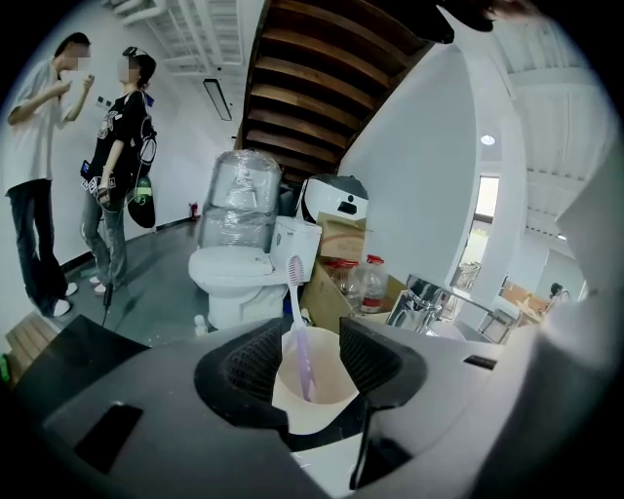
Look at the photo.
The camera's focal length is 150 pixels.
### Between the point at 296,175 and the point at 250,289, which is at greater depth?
The point at 296,175.

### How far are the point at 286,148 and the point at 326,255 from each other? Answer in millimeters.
~1606 millimeters.

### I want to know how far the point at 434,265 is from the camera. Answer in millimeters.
~715 millimeters.

